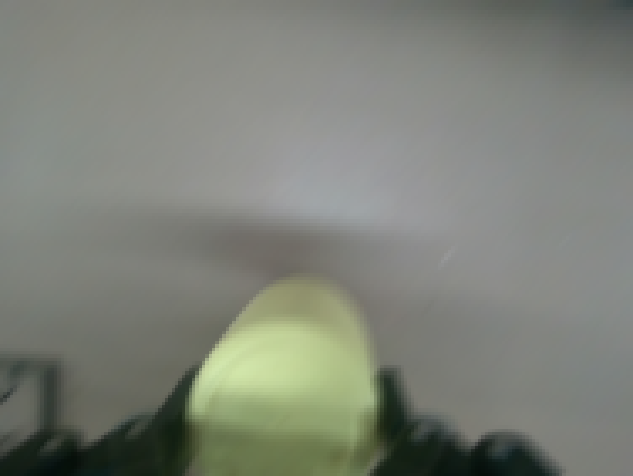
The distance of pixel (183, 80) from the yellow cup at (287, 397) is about 255 millimeters.
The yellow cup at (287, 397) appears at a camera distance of 123 millimeters.
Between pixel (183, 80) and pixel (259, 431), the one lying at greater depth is pixel (183, 80).
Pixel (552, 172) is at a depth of 311 millimeters.
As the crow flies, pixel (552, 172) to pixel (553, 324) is 118 millimeters.
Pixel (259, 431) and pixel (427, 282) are 217 millimeters apart.
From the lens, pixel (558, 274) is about 316 millimeters away.
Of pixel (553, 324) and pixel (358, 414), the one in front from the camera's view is pixel (358, 414).
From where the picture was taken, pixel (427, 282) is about 313 millimeters away.
